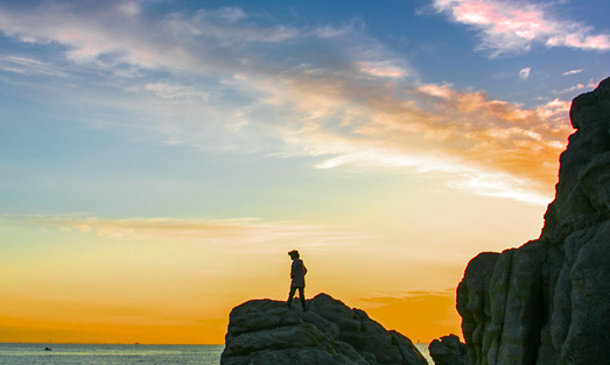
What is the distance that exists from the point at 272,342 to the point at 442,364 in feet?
38.4

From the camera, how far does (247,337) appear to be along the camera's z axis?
94.0ft

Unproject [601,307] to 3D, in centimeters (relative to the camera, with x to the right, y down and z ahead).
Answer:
(477, 201, 1163)

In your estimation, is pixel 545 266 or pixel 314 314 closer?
pixel 545 266

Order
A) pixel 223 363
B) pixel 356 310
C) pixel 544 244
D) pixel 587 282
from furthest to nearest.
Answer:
pixel 356 310
pixel 223 363
pixel 544 244
pixel 587 282

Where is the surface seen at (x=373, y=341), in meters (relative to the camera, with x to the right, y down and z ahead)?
(3.13, 7.54, 32.78)

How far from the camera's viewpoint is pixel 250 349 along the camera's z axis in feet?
92.5

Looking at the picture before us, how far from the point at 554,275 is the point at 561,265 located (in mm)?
242

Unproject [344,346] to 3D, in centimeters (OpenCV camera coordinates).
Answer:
(163, 728, 3035)

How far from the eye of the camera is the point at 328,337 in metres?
30.1

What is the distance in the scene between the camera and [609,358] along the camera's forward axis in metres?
11.4

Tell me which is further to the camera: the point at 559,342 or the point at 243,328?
the point at 243,328

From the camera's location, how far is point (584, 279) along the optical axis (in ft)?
39.1

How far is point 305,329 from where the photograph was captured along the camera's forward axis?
95.7 feet

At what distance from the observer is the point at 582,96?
15.4 m

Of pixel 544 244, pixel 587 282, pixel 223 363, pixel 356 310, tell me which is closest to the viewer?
pixel 587 282

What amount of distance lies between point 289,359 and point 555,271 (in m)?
15.5

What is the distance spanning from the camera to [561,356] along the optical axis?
11.8m

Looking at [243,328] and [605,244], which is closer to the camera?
[605,244]

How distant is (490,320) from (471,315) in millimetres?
1694

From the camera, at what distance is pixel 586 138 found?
568 inches

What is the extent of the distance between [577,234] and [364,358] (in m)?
18.8

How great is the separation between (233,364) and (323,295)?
926 centimetres
